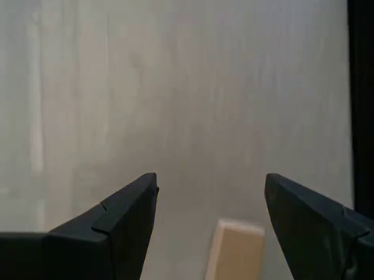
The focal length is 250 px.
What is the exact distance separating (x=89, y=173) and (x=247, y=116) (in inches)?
4.29

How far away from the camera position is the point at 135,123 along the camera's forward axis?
0.158 meters

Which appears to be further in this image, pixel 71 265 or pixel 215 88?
pixel 215 88

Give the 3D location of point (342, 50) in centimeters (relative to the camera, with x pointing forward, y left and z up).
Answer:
(18.7, -11.4, 6.5)

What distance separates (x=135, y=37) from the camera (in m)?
0.160

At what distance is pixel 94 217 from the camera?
0.067 meters

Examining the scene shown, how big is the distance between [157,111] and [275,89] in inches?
3.29

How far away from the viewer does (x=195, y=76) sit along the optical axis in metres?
0.166

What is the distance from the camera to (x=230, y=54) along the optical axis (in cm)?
17.1

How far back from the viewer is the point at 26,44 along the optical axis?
14.8cm

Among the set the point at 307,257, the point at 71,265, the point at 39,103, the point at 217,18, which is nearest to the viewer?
the point at 71,265

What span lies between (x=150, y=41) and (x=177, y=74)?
27 mm

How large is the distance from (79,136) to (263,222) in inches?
5.23

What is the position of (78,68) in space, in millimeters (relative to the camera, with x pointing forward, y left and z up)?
(153, 67, 44)

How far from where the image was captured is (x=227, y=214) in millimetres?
168

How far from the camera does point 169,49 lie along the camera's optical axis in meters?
0.164

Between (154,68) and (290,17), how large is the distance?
0.342ft

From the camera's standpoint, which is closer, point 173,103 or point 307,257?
point 307,257

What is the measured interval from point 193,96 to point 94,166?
3.02 inches

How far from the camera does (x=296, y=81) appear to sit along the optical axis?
7.07 inches

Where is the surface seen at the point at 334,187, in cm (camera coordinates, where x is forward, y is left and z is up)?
(18.3, -10.6, -3.4)

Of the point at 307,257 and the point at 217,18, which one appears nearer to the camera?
the point at 307,257

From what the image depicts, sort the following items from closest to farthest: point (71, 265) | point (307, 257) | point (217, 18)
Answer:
point (71, 265) → point (307, 257) → point (217, 18)
